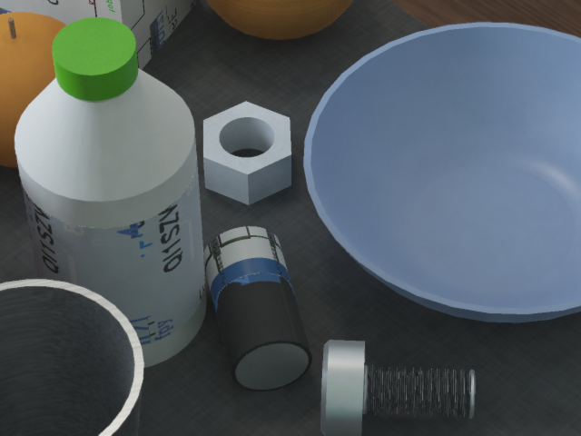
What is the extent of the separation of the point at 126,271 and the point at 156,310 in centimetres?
3.1

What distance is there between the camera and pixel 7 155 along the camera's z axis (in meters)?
0.781

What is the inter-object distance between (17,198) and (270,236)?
0.125 metres

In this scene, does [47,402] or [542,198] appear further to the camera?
[542,198]

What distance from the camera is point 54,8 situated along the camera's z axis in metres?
0.831

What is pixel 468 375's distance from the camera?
0.707m

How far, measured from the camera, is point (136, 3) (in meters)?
0.820

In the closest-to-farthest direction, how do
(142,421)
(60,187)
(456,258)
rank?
(60,187), (142,421), (456,258)

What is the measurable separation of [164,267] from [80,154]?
0.219 ft

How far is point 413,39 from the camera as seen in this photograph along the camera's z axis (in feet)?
2.616

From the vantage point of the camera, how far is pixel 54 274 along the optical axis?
2.310ft

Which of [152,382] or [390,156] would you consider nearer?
[152,382]

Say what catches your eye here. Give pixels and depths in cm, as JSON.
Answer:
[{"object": "nut", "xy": [247, 134], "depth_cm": 81.1}, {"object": "bowl", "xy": [458, 169], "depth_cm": 80.3}]

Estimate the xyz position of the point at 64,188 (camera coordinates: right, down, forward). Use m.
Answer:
(-0.082, -0.011, 0.659)

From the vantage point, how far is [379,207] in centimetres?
78.3

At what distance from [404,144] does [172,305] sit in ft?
0.477

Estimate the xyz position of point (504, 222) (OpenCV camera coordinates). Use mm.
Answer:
(93, 2, 783)

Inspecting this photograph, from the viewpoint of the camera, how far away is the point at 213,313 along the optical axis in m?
0.756
